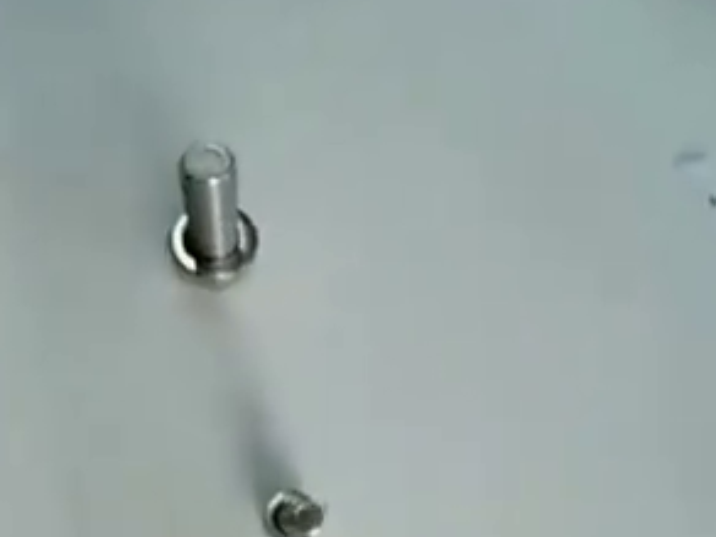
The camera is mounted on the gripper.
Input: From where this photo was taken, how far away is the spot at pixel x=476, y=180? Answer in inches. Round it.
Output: about 11 in
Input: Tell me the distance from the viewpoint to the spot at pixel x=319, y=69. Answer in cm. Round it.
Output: about 28 cm
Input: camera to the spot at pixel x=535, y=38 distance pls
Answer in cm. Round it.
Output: about 36 cm
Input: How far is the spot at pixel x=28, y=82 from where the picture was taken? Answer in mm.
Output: about 249 mm
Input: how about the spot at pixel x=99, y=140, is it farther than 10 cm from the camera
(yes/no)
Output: yes
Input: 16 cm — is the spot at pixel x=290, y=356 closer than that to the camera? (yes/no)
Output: no
